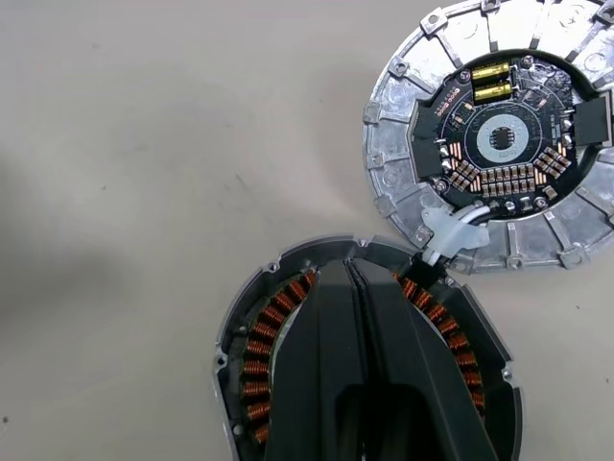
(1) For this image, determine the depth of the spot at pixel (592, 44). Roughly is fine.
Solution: About 4 inches
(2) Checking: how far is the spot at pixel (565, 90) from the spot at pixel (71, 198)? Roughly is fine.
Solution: About 7 inches
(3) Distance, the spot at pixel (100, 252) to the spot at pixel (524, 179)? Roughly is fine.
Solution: About 6 inches
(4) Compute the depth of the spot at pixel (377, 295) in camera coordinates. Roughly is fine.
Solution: About 3 inches
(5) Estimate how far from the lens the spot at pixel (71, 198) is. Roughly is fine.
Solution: About 6 inches
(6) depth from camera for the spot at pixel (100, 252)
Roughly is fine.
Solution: About 6 inches
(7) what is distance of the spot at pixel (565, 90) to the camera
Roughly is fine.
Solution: About 5 inches
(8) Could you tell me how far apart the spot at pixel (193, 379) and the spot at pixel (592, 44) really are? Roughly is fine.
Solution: About 6 inches
